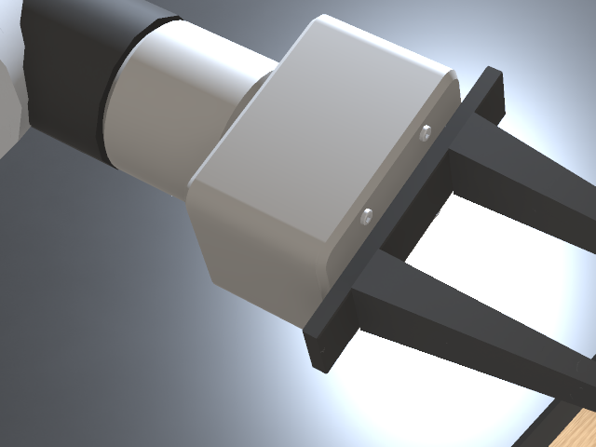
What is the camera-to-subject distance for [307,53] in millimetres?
566

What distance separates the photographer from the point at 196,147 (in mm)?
566

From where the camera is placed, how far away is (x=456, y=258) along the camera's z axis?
33.26 inches

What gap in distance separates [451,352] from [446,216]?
12.86 inches

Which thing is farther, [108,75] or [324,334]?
[108,75]

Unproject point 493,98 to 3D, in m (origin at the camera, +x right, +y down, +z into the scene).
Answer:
(0.062, -0.040, 0.576)

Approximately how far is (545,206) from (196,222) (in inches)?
4.19

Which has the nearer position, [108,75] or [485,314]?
[485,314]

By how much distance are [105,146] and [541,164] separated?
14.1 centimetres

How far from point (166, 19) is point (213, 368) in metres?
0.240

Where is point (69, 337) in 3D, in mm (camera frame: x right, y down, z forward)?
(-102, 51, 809)

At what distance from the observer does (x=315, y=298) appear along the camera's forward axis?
1.799ft

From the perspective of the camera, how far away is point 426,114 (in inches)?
21.65

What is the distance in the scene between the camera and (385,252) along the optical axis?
0.543m

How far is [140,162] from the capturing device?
0.582 meters

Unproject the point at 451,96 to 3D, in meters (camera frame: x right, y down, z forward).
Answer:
(0.047, -0.039, 0.561)

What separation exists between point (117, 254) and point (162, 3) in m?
0.199

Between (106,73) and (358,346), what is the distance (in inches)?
10.33

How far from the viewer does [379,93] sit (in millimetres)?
554

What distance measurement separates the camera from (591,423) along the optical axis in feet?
6.599
